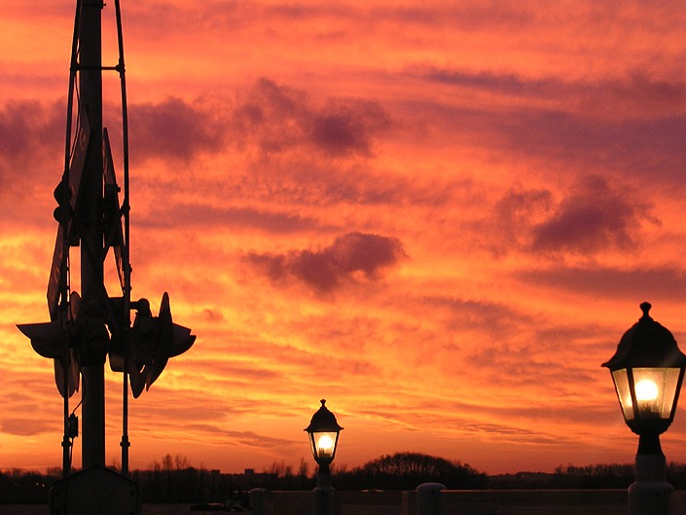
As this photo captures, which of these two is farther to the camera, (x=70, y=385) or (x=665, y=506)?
(x=70, y=385)

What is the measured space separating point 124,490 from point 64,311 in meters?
3.75

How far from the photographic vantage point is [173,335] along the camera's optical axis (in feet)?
64.9

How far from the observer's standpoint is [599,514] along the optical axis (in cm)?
2623

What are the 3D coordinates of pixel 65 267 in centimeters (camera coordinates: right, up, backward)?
(-421, -15, -1917)

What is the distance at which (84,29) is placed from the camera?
69.1 feet

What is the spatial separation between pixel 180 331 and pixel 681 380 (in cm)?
994

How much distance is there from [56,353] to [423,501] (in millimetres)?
7133

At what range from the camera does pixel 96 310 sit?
19466mm

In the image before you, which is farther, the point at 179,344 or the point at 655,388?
the point at 179,344

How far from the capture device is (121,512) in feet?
53.0

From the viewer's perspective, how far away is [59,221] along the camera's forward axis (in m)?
20.0

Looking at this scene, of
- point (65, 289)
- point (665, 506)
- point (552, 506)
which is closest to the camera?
point (665, 506)

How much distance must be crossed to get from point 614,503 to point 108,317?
12.5m

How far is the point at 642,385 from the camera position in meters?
11.8

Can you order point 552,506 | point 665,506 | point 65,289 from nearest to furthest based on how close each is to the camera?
point 665,506
point 65,289
point 552,506

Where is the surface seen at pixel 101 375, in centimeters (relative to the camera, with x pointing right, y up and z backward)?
(-391, -191, -2048)

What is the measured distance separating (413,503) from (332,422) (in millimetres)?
2750

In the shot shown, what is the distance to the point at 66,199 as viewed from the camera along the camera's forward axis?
63.7ft

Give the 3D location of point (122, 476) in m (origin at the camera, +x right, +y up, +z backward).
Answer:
(-2.84, -2.81, -16.24)

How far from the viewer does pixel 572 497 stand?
26.4 metres

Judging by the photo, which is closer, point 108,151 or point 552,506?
point 108,151

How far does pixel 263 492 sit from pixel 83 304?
18.7 metres
